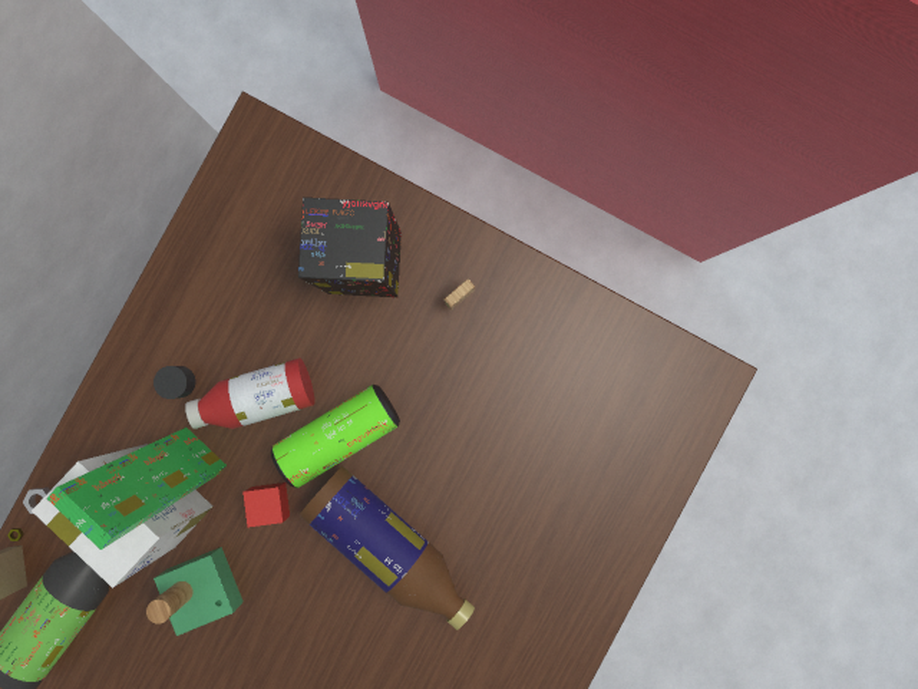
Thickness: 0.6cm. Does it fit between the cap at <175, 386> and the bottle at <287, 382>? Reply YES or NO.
YES.
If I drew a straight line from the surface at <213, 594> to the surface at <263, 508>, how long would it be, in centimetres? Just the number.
10.3
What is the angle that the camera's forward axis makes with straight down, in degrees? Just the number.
1
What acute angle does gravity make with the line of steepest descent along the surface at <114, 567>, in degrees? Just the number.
90
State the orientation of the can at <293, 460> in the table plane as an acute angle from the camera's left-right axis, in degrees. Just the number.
31
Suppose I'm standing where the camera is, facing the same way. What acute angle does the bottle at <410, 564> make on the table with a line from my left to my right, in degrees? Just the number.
41
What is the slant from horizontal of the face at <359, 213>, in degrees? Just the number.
0
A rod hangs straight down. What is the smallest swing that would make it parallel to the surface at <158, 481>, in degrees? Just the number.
10
